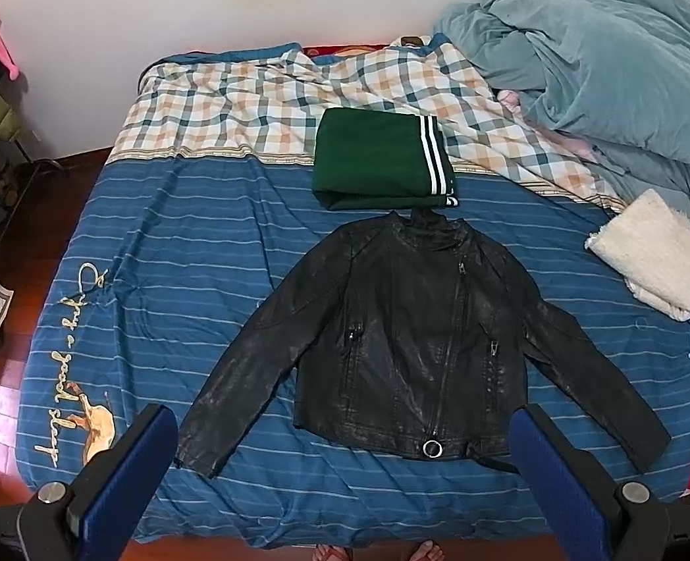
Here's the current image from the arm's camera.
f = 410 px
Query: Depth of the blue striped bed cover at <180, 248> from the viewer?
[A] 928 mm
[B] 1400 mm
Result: [A] 928 mm
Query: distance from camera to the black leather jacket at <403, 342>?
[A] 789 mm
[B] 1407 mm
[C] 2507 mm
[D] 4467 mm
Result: [A] 789 mm
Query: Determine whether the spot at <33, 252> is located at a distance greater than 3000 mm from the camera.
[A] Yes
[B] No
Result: [B] No
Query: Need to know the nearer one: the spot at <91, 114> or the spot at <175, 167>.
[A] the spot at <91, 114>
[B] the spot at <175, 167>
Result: [B] the spot at <175, 167>
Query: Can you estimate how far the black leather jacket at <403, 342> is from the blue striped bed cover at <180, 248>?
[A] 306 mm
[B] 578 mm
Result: [B] 578 mm
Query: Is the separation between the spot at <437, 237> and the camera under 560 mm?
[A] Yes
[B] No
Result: [B] No
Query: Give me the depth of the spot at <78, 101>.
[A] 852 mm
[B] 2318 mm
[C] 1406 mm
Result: [C] 1406 mm
